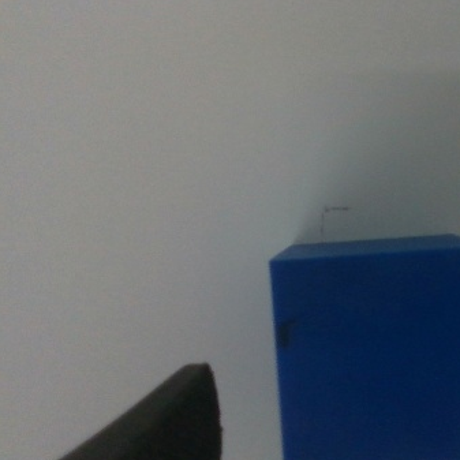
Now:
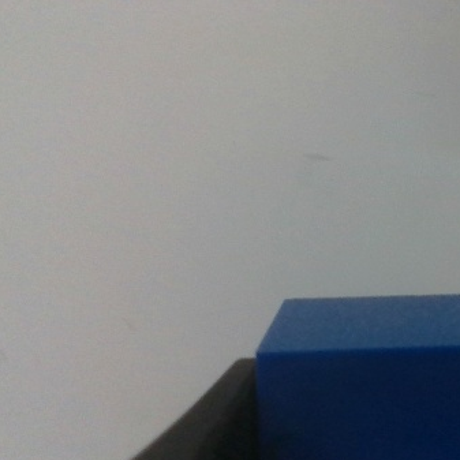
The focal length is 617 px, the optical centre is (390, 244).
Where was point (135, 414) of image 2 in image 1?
out of view
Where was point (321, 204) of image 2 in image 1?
hidden
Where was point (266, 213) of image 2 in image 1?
hidden
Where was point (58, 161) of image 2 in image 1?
out of view
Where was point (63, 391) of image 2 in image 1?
out of view
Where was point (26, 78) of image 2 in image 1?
out of view
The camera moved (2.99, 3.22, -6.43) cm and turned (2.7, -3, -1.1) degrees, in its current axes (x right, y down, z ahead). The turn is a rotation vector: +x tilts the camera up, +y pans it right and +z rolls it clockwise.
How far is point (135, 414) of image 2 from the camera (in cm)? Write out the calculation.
In image 1: out of view, so can't triangulate
Estimated depth ≈ 25.3 cm
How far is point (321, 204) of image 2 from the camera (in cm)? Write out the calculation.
In image 1: hidden, so can't triangulate
Estimated depth ≈ 25.5 cm
